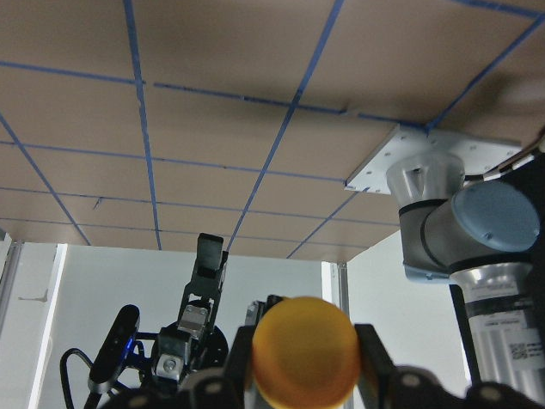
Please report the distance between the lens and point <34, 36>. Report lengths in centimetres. approximately 51.4 cm
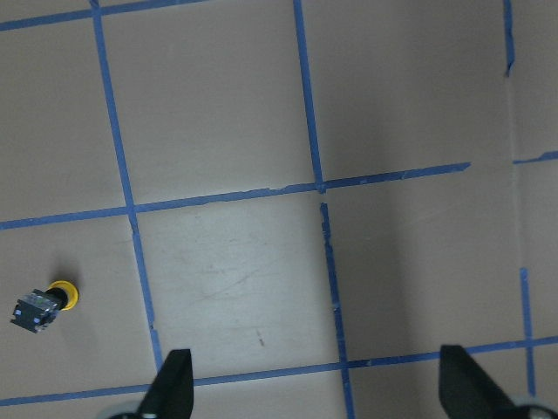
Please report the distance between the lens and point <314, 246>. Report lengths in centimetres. approximately 51.2 cm
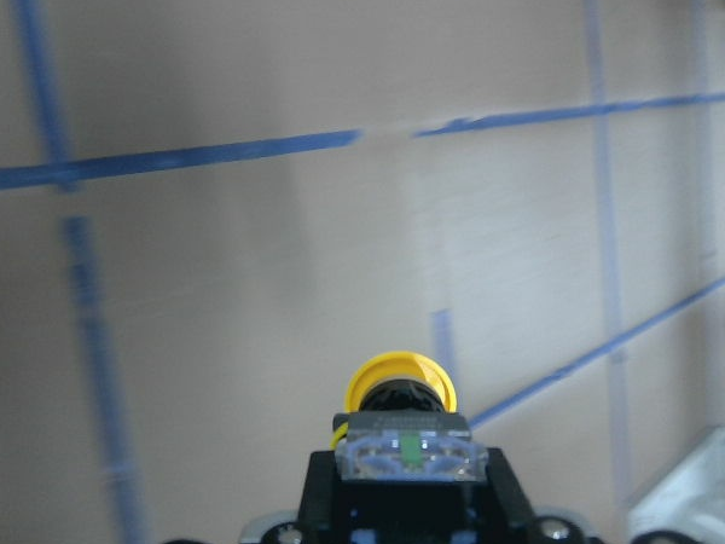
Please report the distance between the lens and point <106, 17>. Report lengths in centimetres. approximately 29.1 cm
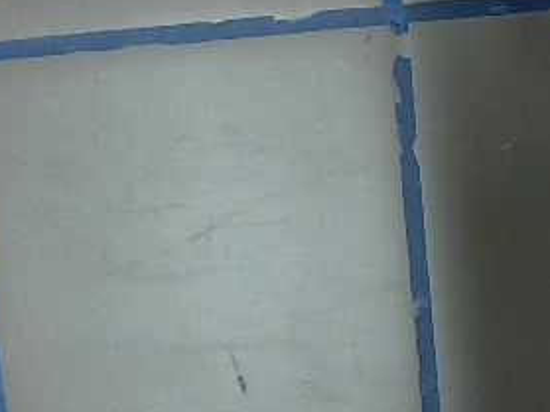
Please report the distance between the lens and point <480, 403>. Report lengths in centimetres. approximately 51.4 cm
